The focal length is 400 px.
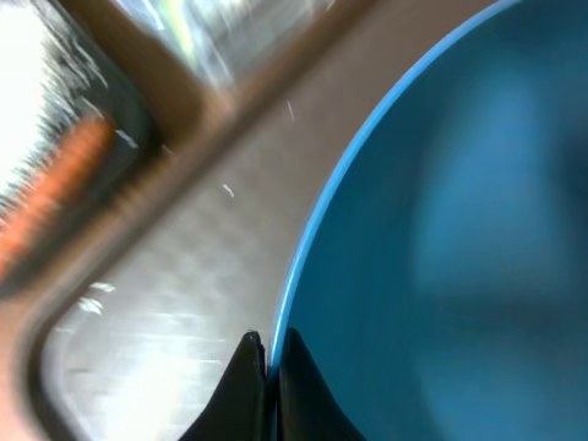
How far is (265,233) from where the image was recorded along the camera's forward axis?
9.34 inches

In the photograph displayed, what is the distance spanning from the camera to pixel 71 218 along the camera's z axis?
24.0 cm

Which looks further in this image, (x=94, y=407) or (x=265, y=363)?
(x=94, y=407)

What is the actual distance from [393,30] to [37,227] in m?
0.25

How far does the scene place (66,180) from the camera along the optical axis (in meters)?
0.24

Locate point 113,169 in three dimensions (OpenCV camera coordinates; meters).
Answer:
(-0.118, -0.033, 0.249)

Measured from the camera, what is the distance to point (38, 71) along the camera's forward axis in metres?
0.27

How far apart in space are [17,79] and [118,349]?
212mm

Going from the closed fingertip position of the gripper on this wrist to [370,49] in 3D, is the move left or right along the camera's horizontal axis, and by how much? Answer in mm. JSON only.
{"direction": "right", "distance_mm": 55}

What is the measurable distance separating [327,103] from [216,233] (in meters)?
0.10

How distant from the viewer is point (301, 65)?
0.24m

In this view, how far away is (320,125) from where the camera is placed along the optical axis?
0.24 metres

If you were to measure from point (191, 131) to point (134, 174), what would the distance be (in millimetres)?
47

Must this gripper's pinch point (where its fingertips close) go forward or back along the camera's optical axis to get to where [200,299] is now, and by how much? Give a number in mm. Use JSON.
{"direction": "forward", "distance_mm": 141}

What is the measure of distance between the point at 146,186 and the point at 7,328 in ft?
0.44

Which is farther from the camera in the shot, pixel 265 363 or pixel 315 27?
pixel 315 27

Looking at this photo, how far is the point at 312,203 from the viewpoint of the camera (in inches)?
9.32

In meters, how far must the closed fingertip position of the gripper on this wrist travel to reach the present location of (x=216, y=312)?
0.15

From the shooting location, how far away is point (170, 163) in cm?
25.0

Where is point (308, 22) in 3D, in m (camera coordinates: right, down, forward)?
(0.008, -0.124, 0.249)

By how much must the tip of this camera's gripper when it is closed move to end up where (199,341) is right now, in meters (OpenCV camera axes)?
(-0.048, 0.037, 0.138)

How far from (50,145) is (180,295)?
5.67 inches

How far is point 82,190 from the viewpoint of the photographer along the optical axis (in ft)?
0.80

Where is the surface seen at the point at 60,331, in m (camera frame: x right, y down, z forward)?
(-0.150, 0.071, 0.243)
